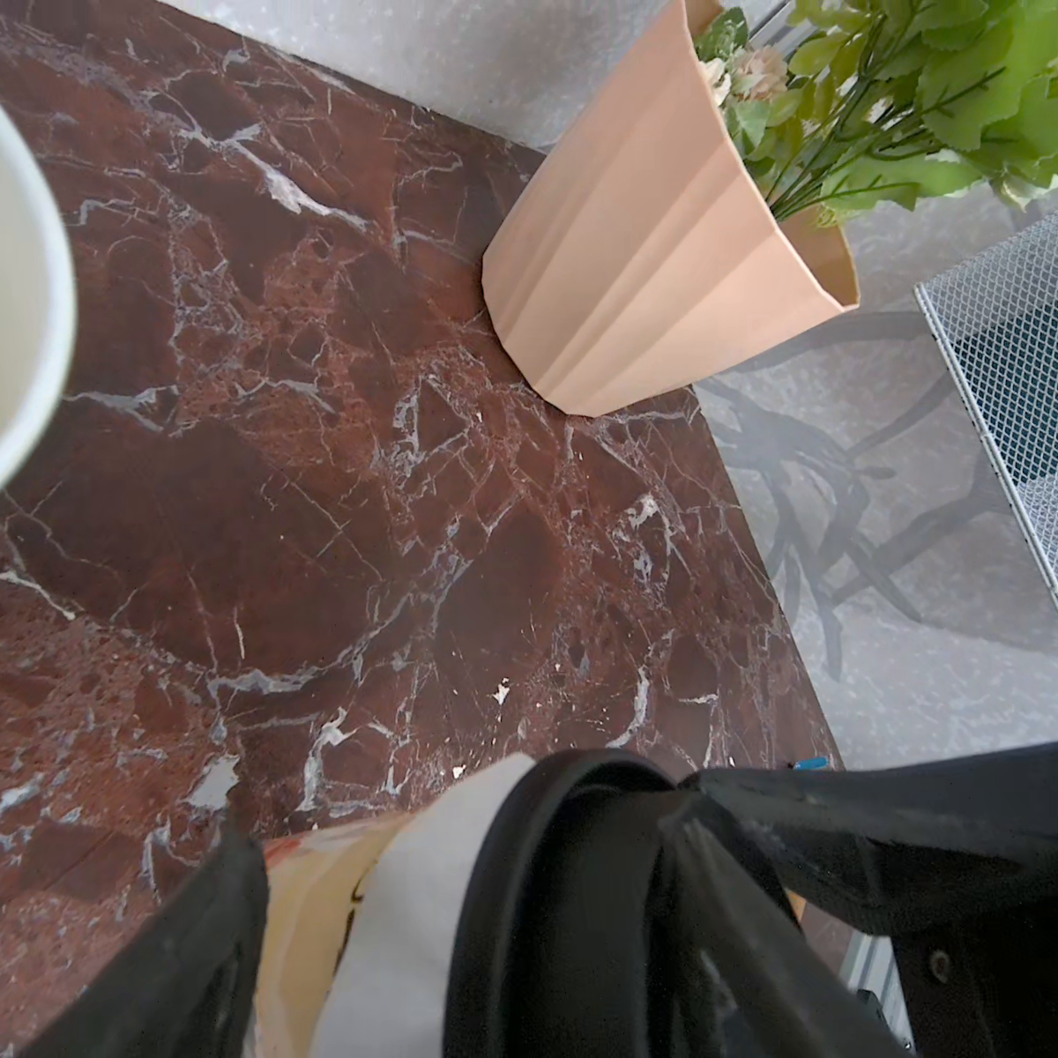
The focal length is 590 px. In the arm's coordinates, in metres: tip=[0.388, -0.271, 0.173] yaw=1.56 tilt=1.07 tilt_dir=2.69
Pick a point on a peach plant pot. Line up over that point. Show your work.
Peach plant pot: at (650, 277)
Where the gripper would land: (461, 862)
Error right in the image ≈ 0.167 m
Error up in the image ≈ 0.265 m
Image right, in the arm's axes = (cos(yaw), sin(yaw)) = (cos(1.56), sin(1.56)) = (0.011, 1.000)
Image up, in the arm's axes = (-sin(yaw), cos(yaw)) = (-1.000, 0.011)
Move = error right × image right + error up × image up = 0.167 × (0.011, 1.000) + 0.265 × (-1.000, 0.011) = (-0.263, 0.170) m
Goal = tip + move = (0.388, -0.271) + (-0.263, 0.170) = (0.125, -0.101) m
Distance to move = √((-0.263)² + 0.170²) = 0.313 m
Lined up to begin with (within 0.02 m)? 0.313 ≥ 0.02, so no
